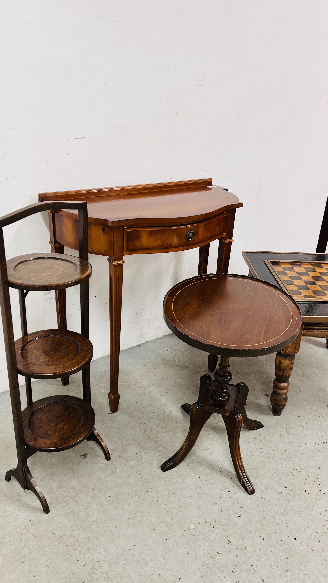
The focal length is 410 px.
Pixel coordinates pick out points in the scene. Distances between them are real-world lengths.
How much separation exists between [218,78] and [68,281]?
174cm

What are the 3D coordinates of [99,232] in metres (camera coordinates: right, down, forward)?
(-0.27, -0.25, 1.74)

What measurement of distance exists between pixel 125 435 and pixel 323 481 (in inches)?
35.4

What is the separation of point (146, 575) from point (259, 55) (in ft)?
9.18

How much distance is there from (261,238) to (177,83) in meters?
1.36

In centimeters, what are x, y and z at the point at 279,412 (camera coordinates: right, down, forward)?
(60, 63, 212)

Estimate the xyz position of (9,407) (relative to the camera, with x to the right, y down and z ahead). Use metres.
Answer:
(-0.78, 0.58, 2.08)

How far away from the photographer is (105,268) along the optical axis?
92.8 inches

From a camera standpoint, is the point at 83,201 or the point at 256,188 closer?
the point at 83,201

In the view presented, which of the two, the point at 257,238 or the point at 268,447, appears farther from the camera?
the point at 257,238

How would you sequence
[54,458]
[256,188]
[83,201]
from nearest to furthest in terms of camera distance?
1. [83,201]
2. [54,458]
3. [256,188]

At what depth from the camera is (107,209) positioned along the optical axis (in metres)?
1.88

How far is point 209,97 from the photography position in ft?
8.00

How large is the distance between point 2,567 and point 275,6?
3.16 meters

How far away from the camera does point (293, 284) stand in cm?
214

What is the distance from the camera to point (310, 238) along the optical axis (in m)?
3.52

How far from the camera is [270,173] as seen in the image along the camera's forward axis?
3.00 m

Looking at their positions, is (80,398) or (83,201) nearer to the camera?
(83,201)

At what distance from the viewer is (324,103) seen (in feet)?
10.0

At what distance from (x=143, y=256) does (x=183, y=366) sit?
71cm

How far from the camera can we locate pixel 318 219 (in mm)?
3484

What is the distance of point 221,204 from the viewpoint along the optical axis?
6.77 feet

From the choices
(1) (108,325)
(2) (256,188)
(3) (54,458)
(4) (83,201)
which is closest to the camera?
(4) (83,201)
